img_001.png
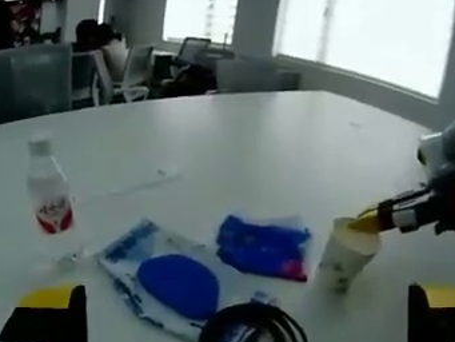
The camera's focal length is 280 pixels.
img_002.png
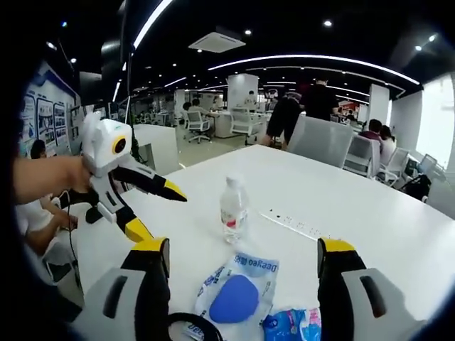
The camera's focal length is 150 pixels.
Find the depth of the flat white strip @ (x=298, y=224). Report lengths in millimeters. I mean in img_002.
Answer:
Approx. 399 millimetres
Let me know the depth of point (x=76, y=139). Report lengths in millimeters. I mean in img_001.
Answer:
Approx. 697 millimetres
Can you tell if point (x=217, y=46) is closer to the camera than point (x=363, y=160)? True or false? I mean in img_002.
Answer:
False
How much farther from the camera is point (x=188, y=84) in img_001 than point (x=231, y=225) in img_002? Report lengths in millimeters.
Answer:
2344 millimetres
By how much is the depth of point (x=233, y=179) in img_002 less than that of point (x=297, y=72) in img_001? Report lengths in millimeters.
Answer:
2444 millimetres
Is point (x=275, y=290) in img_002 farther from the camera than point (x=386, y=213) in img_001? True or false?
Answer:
False
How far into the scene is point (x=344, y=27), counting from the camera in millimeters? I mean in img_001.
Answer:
Approx. 2263 millimetres
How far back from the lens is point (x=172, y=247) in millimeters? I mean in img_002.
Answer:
Approx. 312 millimetres
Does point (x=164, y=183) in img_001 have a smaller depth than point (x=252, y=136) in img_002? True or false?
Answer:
True
